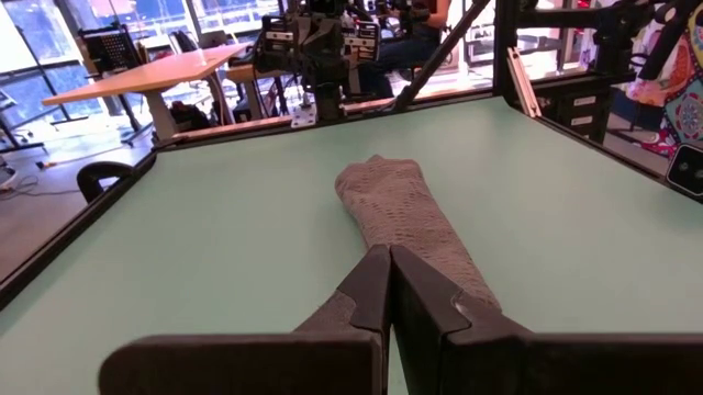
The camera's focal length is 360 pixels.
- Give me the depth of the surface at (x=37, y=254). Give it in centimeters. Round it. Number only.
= 44
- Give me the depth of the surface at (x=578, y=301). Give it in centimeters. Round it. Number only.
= 28
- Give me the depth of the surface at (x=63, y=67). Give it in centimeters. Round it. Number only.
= 367
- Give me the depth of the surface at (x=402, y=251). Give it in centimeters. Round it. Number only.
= 10
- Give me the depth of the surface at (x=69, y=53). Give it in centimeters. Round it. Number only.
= 367
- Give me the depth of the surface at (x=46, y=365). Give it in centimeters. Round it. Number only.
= 30
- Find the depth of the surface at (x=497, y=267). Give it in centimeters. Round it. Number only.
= 33
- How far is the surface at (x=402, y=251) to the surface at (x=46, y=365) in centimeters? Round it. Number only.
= 36
